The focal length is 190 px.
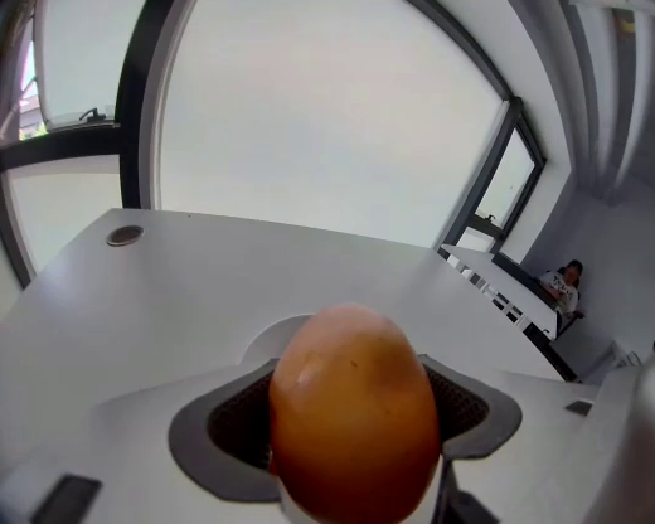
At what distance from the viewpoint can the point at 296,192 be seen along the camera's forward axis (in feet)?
2.45

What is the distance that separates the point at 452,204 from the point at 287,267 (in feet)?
3.94

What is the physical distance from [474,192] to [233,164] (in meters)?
1.30

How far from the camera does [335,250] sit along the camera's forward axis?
1.309 feet

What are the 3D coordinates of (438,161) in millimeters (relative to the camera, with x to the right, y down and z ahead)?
(576, -538, 836)

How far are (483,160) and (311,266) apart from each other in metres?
1.29

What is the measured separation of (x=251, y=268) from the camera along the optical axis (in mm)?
281

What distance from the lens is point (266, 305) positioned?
23.6 cm

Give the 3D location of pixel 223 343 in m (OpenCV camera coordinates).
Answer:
(-0.109, 0.083, 0.179)

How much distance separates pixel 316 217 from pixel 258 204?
253 mm

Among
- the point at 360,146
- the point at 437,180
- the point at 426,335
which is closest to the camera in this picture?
the point at 426,335

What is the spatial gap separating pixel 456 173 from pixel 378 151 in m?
0.57

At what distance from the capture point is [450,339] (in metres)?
0.26

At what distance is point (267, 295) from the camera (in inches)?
9.80

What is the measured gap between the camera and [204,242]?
299 mm

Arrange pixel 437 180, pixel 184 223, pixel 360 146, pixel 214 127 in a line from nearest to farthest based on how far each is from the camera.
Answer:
pixel 184 223
pixel 214 127
pixel 360 146
pixel 437 180

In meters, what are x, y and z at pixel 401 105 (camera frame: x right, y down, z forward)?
(0.290, -0.662, 0.627)

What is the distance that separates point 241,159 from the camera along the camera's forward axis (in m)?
0.61

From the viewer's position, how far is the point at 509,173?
970mm

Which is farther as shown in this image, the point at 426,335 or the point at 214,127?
the point at 214,127

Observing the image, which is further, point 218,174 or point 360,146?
point 360,146

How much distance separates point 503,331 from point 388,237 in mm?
798
